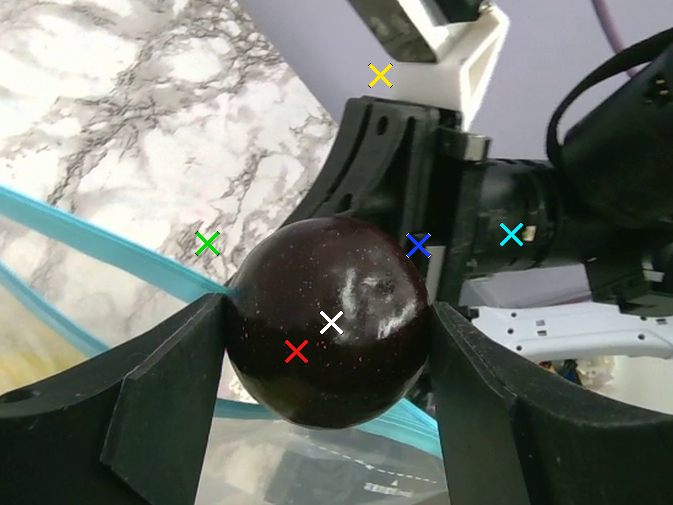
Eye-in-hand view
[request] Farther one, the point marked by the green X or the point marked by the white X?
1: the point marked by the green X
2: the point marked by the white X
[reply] 1: the point marked by the green X
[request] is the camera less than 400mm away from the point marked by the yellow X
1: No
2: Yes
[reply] 1: No
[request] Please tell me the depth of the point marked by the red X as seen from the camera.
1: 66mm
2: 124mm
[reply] 2: 124mm
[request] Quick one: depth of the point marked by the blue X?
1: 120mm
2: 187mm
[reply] 2: 187mm
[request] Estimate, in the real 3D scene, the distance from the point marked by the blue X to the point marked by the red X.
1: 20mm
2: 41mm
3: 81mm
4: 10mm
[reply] 3: 81mm
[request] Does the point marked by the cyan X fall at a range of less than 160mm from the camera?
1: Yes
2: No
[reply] 2: No
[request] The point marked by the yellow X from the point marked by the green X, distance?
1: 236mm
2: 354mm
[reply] 2: 354mm
